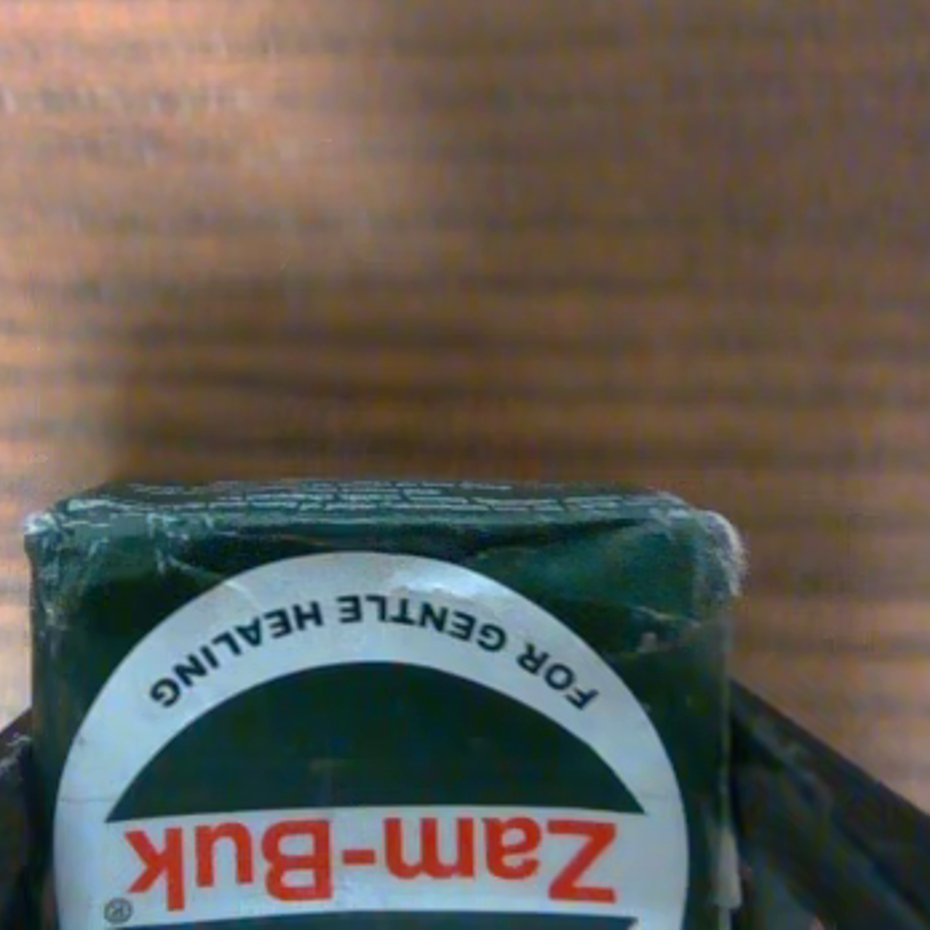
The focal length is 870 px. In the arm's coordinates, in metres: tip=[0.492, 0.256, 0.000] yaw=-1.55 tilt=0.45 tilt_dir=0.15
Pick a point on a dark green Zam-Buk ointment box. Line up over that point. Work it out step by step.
Dark green Zam-Buk ointment box: pixel (380, 680)
Where the gripper would land: (356, 764)
Gap right in the image ≈ 0.003 m
Gap up in the image ≈ 0.015 m
Image right, in the arm's axes = (cos(yaw), sin(yaw)) = (cos(-1.55), sin(-1.55)) = (0.021, -1.000)
Image up, in the arm's axes = (-sin(yaw), cos(yaw)) = (1.000, 0.021)
Move = gap right × image right + gap up × image up = 0.003 × (0.021, -1.000) + 0.015 × (1.000, 0.021) = (0.015, -0.003) m
Goal = tip + move = (0.492, 0.256) + (0.015, -0.003) = (0.507, 0.253) m
Distance to move = √(0.015² + (-0.003)²) = 0.015 m
Lined up already (within 0.02 m)? 0.015 < 0.02, so yes
